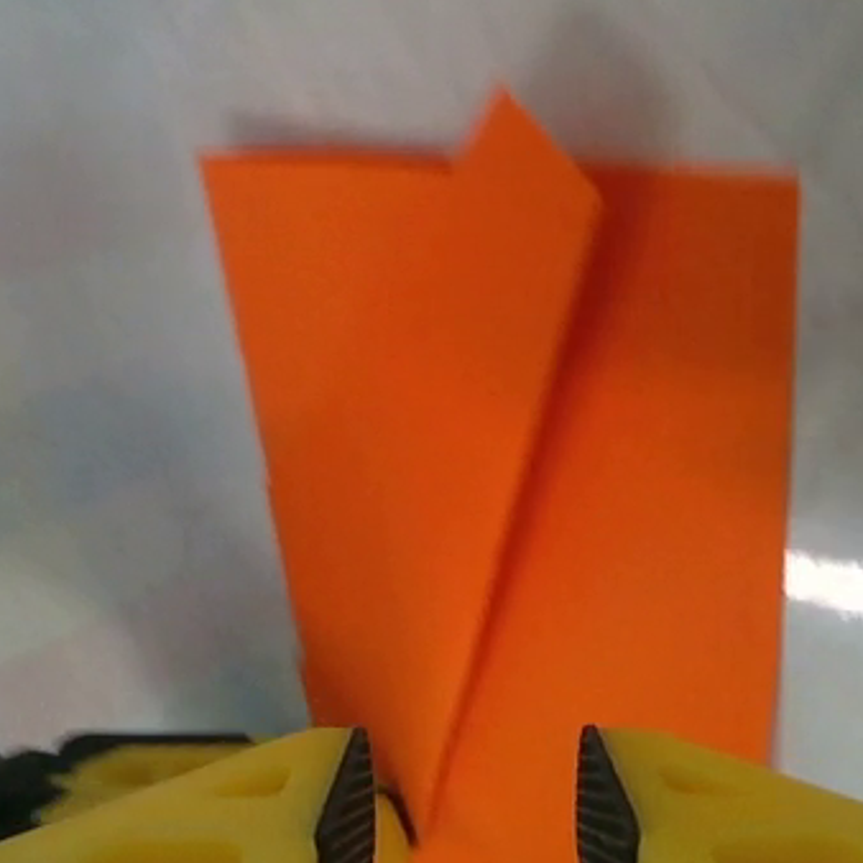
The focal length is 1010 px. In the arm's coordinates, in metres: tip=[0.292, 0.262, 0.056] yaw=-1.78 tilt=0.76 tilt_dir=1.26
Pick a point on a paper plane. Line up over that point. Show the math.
Paper plane: at (524, 422)
Spot straight below the gripper: (723, 584)
Offset right in the image: about -0.030 m
Offset up in the image: about 0.014 m
Image right, in the arm's axes = (cos(yaw), sin(yaw)) = (cos(-1.78), sin(-1.78)) = (-0.208, -0.978)
Image up, in the arm's axes = (-sin(yaw), cos(yaw)) = (0.978, -0.208)
Move = offset right * image right + offset up * image up = -0.030 * (-0.208, -0.978) + 0.014 * (0.978, -0.208) = (0.020, 0.026) m
New position = tip + move = (0.292, 0.262) + (0.020, 0.026) = (0.312, 0.288) m
Length of the move = sqrt(0.020^2 + 0.026^2) = 0.033 m
Lined up to begin with (within 0.02 m)? 0.033 >= 0.02, so no
